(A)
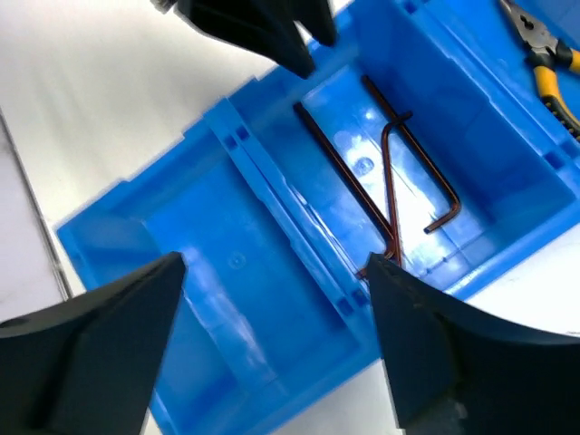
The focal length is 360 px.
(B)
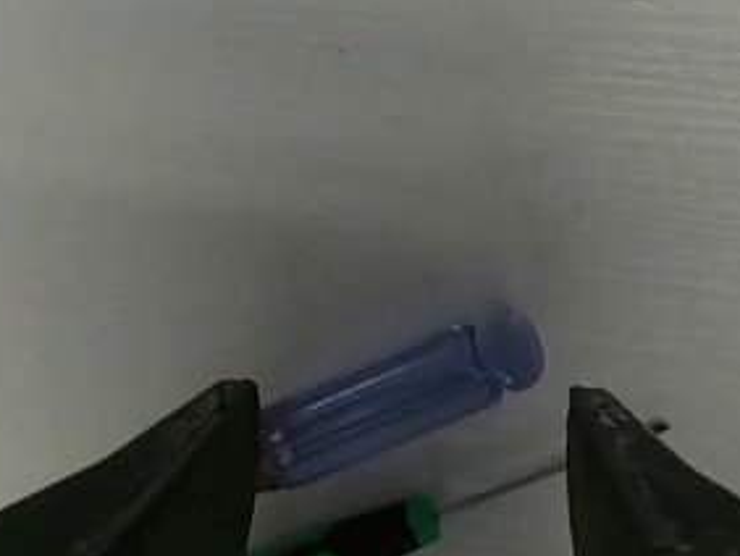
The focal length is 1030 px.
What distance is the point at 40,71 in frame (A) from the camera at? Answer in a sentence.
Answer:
The z-distance from the camera to the point at 40,71 in frame (A) is 42.7 cm.
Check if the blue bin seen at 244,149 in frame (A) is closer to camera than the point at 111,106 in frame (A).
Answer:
Yes
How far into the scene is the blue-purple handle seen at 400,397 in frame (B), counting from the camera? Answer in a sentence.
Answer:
The blue-purple handle seen at 400,397 in frame (B) has a depth from the camera of 18.9 cm.
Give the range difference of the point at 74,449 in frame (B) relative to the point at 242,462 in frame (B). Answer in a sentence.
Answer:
Taking the point at 242,462 in frame (B) as the reference, the point at 74,449 in frame (B) is farther away by 7.5 cm.
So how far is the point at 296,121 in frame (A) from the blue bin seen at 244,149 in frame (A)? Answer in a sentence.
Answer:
Taking depth into account, the point at 296,121 in frame (A) and the blue bin seen at 244,149 in frame (A) are 12.6 cm apart.
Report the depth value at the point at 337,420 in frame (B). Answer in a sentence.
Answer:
The estimated depth of the point at 337,420 in frame (B) from the camera is 19.4 cm.
